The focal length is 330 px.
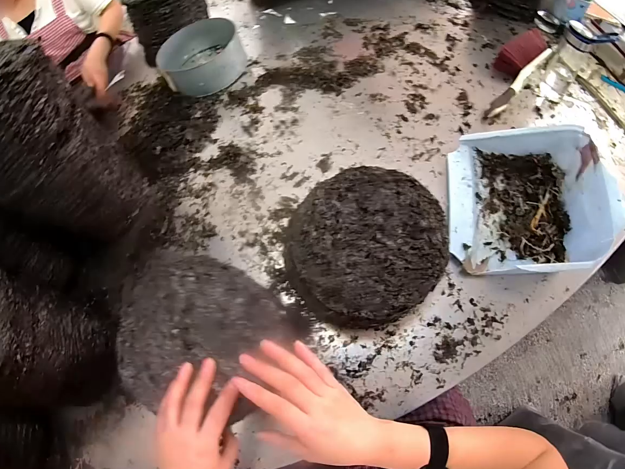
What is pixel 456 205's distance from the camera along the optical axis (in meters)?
0.48

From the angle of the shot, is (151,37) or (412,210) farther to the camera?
(151,37)

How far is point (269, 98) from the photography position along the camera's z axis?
0.62 metres

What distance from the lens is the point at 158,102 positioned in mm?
645

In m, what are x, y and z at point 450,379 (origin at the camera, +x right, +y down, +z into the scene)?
(0.199, 0.207, 0.414)

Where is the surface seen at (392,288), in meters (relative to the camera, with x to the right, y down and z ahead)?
(0.095, 0.064, 0.383)

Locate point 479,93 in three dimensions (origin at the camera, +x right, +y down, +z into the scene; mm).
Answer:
(344, -283, 572)

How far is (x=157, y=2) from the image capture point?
20.89 inches

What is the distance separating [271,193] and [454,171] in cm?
30.7

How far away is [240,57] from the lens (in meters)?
0.63

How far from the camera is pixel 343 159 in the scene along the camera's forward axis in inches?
21.59

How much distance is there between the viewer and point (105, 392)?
0.44 meters

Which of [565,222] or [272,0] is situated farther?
[272,0]

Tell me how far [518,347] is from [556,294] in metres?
0.74

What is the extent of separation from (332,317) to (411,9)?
77.6 cm

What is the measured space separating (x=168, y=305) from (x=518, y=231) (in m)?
0.50

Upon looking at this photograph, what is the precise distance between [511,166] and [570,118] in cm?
26.7

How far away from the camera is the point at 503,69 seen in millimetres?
572

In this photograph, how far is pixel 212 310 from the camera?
0.34 meters

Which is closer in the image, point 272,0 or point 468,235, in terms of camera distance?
point 468,235

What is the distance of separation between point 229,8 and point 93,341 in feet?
2.92

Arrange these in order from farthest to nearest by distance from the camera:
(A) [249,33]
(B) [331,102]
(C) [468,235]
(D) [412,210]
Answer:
(A) [249,33] → (B) [331,102] → (C) [468,235] → (D) [412,210]

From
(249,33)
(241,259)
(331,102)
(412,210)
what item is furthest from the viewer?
(249,33)
